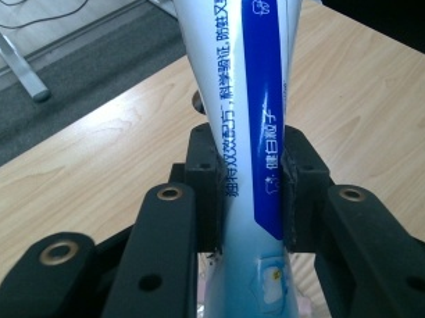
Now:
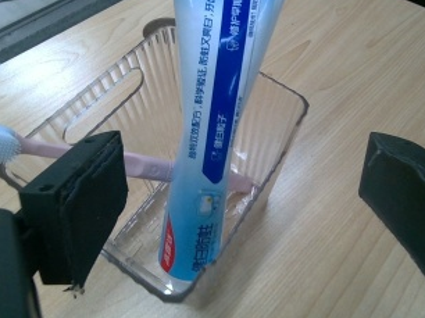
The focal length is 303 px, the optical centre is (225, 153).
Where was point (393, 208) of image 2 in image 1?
on the gripper
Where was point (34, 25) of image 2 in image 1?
[73, 44]
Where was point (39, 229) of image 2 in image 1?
on the gripper
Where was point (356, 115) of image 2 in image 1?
[409, 209]
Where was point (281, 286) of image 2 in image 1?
out of view
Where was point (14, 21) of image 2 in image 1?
[55, 39]
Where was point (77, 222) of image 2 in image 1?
on the gripper
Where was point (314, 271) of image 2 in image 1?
out of view
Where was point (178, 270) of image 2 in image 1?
out of view
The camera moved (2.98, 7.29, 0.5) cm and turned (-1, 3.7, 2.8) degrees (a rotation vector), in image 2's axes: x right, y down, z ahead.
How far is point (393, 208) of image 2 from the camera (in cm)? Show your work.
Match in image 1: it moves with the camera, so can't triangulate
Estimated depth ~ 8.6 cm
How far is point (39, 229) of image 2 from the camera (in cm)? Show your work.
Match in image 1: it moves with the camera, so can't triangulate
Estimated depth ~ 6.7 cm
